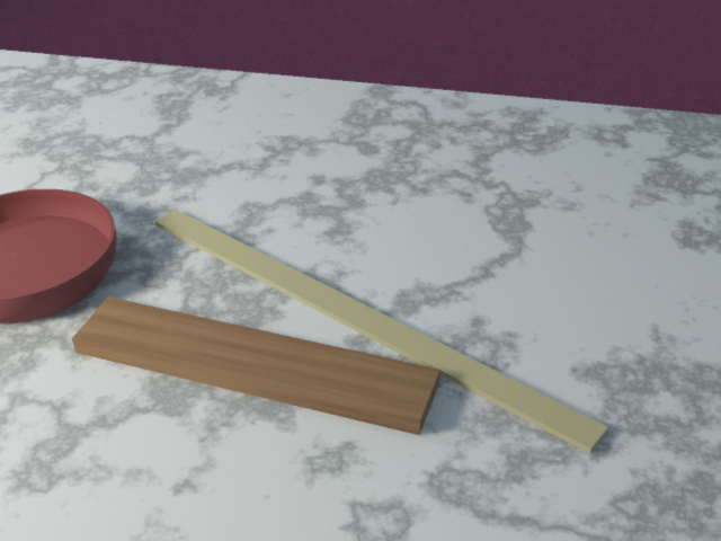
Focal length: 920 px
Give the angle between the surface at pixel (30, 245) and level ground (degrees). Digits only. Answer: 0
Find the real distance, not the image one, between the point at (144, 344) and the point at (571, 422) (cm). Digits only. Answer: 20.4
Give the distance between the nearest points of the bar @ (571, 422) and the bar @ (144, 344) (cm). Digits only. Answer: 0.5
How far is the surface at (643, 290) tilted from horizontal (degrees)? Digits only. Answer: 0
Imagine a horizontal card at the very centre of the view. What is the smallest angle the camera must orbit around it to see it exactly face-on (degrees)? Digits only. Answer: 53
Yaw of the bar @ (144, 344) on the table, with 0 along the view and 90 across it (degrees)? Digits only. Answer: 71
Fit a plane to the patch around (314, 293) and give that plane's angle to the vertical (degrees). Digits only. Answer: 90
